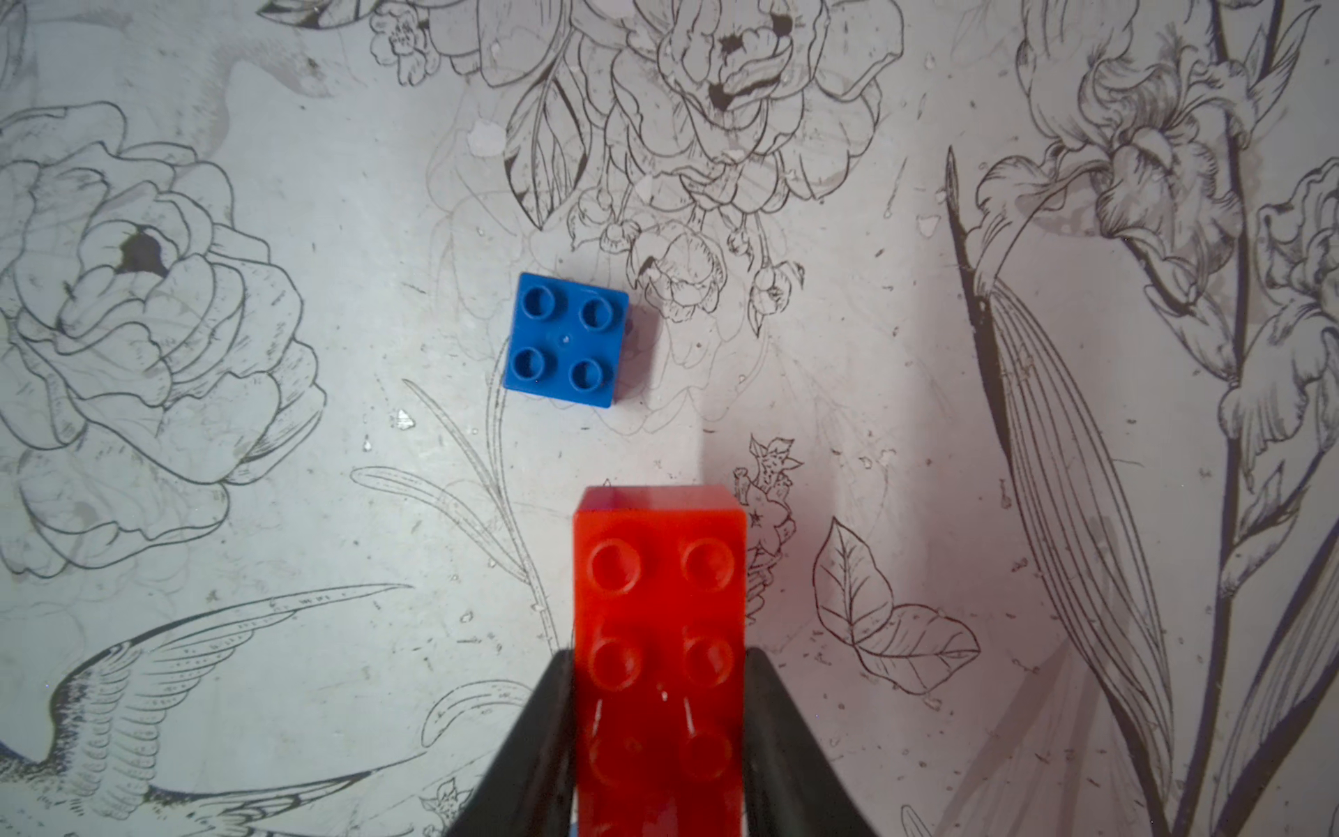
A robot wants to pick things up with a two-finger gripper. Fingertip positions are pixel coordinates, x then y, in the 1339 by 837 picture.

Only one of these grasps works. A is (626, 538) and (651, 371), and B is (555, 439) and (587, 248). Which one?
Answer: B

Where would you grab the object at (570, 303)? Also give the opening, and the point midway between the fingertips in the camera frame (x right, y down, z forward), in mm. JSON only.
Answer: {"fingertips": [[487, 327], [659, 362]], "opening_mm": 54, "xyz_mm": [-26, -19, 146]}

